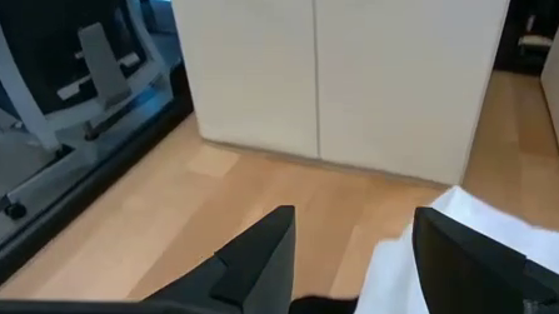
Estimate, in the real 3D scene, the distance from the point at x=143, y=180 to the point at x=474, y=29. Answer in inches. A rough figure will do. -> 13 inches.
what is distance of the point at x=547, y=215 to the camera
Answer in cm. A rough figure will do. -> 34 centimetres.
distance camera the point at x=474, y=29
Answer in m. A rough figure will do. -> 0.28 metres.
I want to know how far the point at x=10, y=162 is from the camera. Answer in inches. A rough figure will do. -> 77 inches.
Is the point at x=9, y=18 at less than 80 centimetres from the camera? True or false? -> False.
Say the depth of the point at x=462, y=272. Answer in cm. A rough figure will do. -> 7 centimetres.
